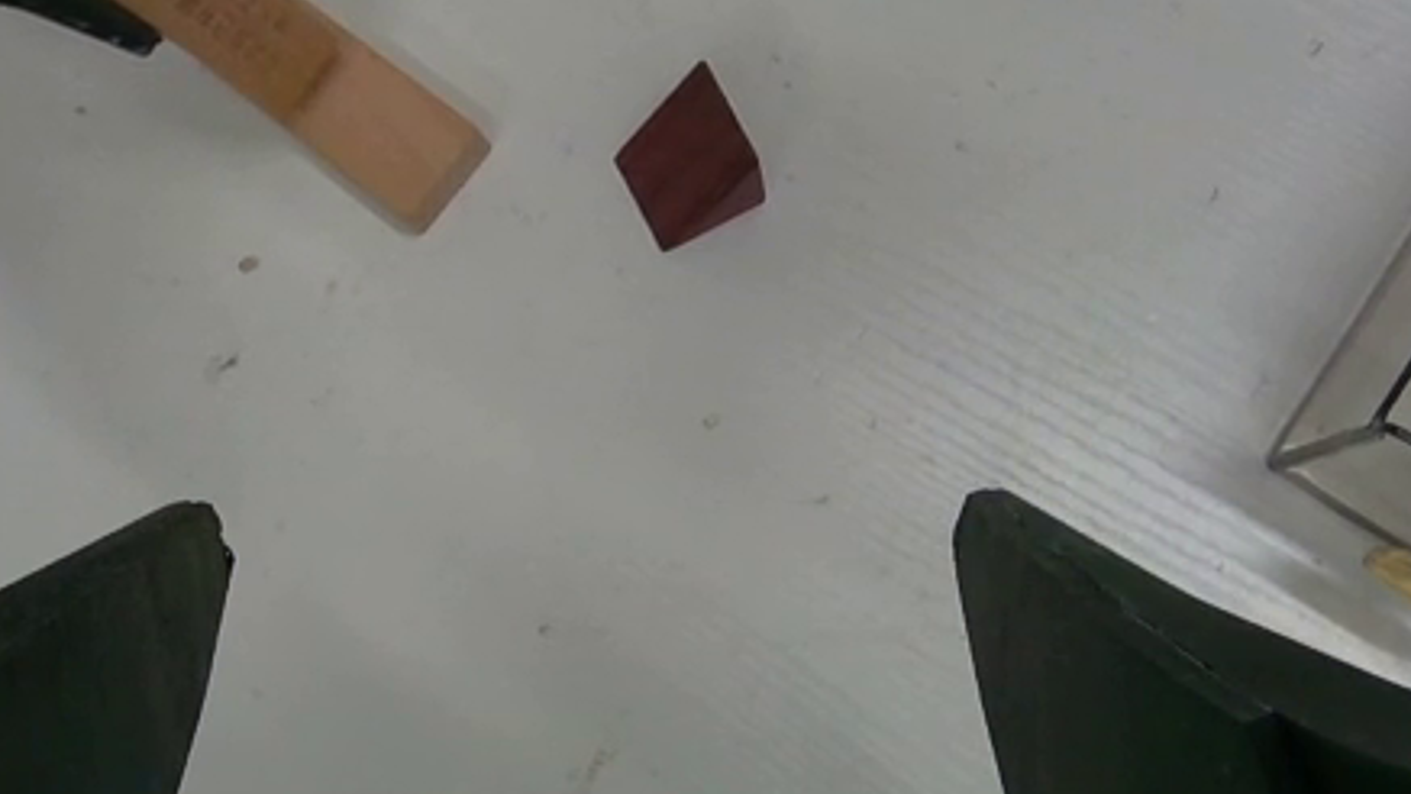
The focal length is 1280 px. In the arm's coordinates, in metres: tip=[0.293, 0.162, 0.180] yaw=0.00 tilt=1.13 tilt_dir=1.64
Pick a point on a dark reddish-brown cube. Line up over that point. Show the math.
Dark reddish-brown cube: pixel (686, 166)
Where the gripper would land: (717, 606)
Gap right in the picture ≈ -0.003 m
Gap up in the picture ≈ 0.103 m
Picture right, in the arm's axes = (cos(yaw), sin(yaw)) = (cos(0.00), sin(0.00)) = (1.000, 0.000)
Picture up, in the arm's axes = (-sin(yaw), cos(yaw)) = (0.000, 1.000)
Move = gap right · picture right + gap up · picture up = -0.003 · (1.000, 0.000) + 0.103 · (0.000, 1.000) = (-0.003, 0.103) m
Goal = tip + move = (0.293, 0.162) + (-0.003, 0.103) = (0.290, 0.265) m
Distance to move = √((-0.003)² + 0.103²) = 0.103 m
Already lined up (within 0.02 m)? 0.103 ≥ 0.02, so no
